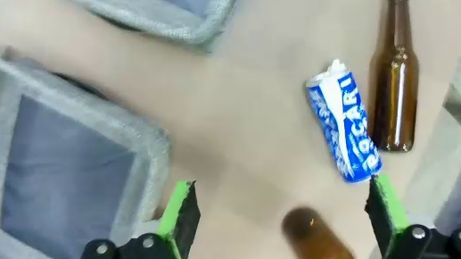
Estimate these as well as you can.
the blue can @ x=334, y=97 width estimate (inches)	2.0
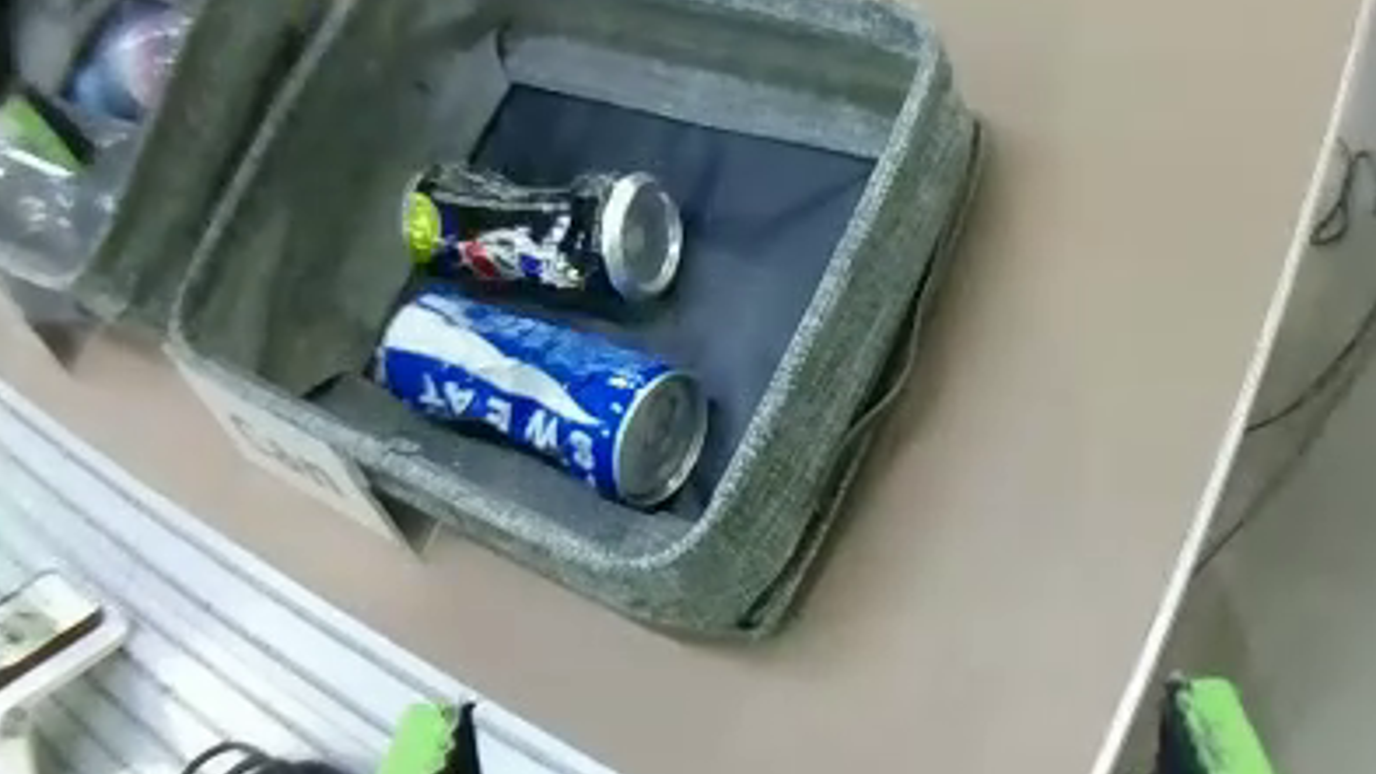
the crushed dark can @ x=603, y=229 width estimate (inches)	1.5
